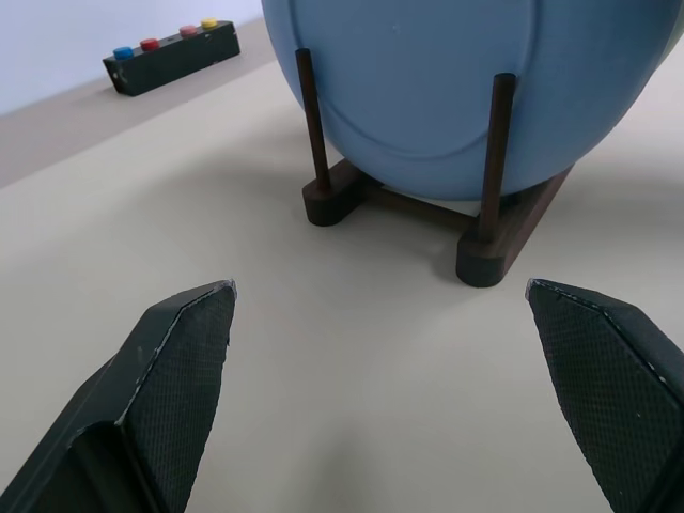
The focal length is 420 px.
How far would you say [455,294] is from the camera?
0.209 m

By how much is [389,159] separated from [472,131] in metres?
0.052

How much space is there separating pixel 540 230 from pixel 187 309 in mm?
218

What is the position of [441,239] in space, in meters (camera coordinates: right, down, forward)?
(0.058, -0.011, 0.242)

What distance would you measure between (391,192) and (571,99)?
0.390ft

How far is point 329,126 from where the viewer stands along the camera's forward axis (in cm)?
24.3

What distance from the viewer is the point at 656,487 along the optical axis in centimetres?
6.1

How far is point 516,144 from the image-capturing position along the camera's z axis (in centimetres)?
18.5

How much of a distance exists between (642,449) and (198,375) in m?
0.074

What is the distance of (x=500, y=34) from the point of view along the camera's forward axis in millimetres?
158

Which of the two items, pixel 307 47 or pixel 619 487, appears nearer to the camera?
pixel 619 487

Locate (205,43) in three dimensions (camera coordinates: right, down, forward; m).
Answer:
(-0.184, -0.293, 0.570)

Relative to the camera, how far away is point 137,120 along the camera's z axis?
17.91 inches

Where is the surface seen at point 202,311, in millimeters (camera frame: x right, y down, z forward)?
(-27, 11, 83)

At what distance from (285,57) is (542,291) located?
0.192m

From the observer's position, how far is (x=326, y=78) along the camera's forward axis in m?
0.218

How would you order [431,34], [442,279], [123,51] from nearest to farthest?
1. [431,34]
2. [442,279]
3. [123,51]

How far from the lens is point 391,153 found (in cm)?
22.7

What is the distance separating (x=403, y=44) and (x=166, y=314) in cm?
15.9

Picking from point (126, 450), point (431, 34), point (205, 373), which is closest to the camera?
point (126, 450)

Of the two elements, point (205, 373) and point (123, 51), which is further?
point (123, 51)

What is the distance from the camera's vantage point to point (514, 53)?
0.524 feet

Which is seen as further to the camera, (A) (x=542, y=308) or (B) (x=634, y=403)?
(A) (x=542, y=308)
